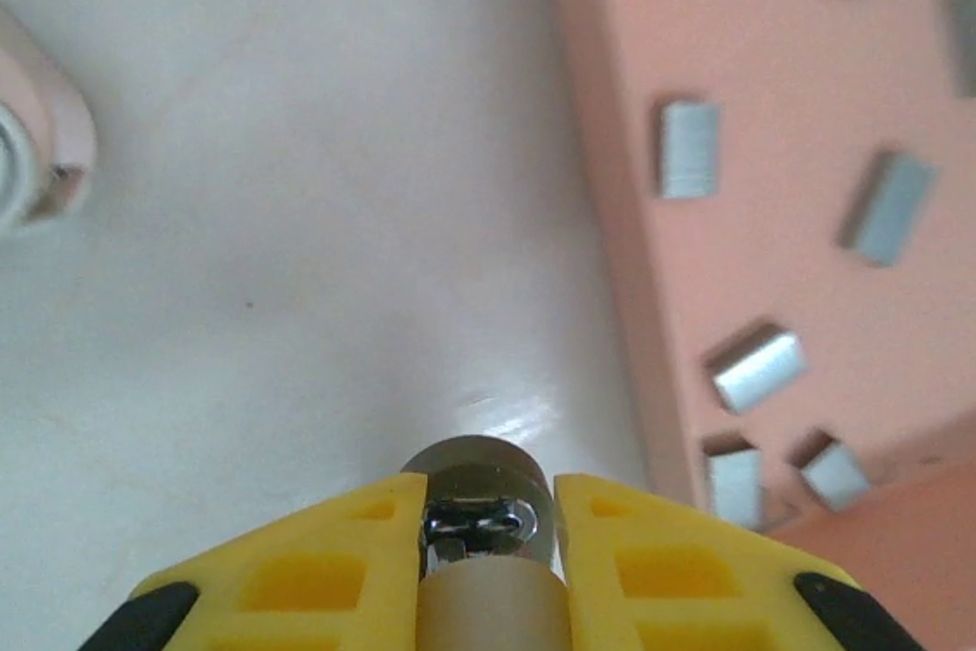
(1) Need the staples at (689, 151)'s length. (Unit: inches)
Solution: 0.8 inches
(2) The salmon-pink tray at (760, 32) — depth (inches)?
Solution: 5.9 inches
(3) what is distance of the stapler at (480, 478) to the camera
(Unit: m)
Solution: 0.098 meters
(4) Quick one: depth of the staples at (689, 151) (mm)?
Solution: 147 millimeters
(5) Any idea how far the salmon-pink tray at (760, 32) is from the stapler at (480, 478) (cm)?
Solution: 11.5 centimeters
